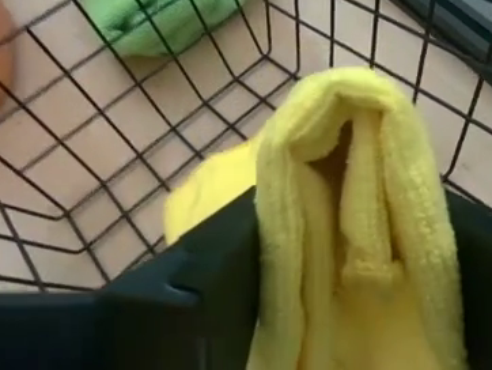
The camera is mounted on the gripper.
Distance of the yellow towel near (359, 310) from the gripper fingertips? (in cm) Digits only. 2.6
